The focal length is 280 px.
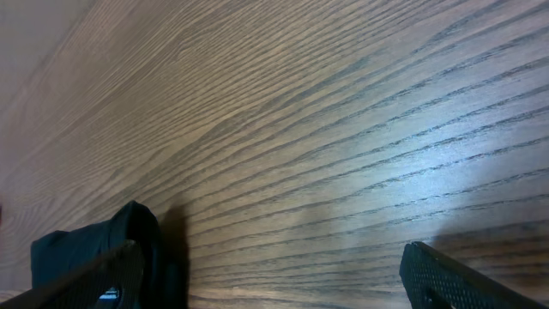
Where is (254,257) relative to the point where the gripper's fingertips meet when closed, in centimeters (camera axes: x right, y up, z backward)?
(-1.2, -3.4, -8.8)

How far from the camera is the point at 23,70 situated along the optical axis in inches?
19.87

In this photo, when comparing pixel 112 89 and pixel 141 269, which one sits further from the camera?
pixel 112 89

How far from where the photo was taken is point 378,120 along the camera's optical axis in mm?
146

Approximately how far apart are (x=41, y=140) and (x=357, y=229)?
0.525 m

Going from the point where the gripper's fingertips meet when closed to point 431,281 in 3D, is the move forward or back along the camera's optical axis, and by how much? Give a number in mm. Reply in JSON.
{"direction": "back", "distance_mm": 17}

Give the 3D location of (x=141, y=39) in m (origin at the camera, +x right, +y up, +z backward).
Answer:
(-0.142, 0.122, -0.299)

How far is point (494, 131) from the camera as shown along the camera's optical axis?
0.118 meters

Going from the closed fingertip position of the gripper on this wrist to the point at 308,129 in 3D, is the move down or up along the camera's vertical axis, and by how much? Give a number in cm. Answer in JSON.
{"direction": "up", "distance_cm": 4.9}

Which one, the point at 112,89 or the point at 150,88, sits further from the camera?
the point at 112,89

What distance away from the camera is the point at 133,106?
0.293 m

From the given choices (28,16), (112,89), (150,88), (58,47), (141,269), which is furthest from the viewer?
(58,47)

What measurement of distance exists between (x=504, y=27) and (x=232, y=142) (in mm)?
162

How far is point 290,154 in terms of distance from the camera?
0.175 meters

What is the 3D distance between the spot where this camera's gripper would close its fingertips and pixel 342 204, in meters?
0.070

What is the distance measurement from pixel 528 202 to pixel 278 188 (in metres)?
0.119

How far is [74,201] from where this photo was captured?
352 millimetres

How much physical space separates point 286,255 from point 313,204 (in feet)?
0.119

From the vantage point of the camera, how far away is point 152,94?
27.4cm

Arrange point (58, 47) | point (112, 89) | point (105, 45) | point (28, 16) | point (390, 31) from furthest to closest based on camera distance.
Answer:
point (58, 47), point (28, 16), point (105, 45), point (112, 89), point (390, 31)

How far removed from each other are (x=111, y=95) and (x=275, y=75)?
0.235 m

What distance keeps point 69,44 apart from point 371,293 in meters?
0.523

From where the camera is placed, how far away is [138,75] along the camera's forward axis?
29.4cm

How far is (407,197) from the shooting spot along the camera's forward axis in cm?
13.5

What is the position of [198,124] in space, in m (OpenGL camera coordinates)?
(-0.061, 0.024, -0.229)

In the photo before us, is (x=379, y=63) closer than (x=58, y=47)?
Yes

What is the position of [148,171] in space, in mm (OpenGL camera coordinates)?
(-117, -17, -263)
